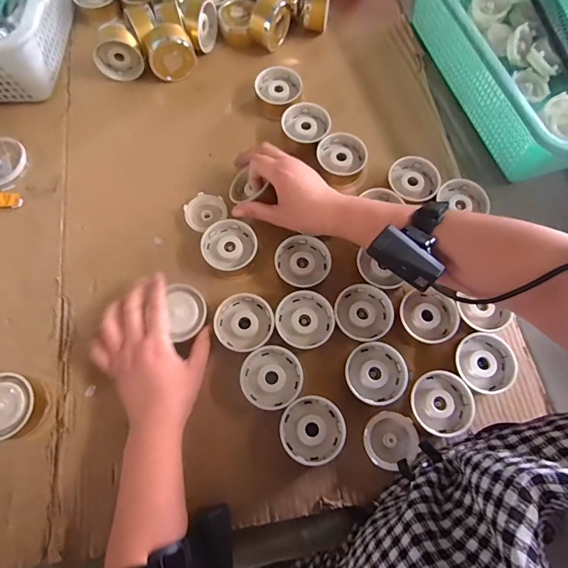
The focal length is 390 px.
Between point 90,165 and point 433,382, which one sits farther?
point 90,165

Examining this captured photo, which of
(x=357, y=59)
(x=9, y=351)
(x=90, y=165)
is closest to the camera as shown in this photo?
(x=9, y=351)

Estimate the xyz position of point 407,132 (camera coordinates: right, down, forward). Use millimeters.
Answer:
(186, -229, 589)

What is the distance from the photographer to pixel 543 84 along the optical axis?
1.891 feet

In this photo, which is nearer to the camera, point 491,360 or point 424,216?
point 424,216

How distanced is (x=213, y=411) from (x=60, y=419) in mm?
169

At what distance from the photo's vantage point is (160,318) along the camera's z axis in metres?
0.41

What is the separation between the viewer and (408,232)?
1.272ft

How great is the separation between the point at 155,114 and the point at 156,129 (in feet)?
0.09

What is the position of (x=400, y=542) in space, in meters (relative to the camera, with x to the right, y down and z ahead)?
(0.075, 0.166, 0.252)

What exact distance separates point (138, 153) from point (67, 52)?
0.23 metres

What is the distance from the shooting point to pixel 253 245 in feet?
1.61

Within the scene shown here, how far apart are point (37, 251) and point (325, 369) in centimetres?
38.9

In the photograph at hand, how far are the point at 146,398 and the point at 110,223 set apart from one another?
249 millimetres

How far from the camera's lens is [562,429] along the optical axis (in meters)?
0.26

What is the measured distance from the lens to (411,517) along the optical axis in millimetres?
263

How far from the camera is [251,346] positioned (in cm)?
44.3

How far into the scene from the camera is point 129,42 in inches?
21.58

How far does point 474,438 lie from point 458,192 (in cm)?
30.4

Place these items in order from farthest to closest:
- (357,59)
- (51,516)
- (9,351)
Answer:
(357,59) > (9,351) > (51,516)

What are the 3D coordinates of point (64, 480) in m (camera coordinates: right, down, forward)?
(-0.229, 0.206, 0.410)

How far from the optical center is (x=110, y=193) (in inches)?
20.79
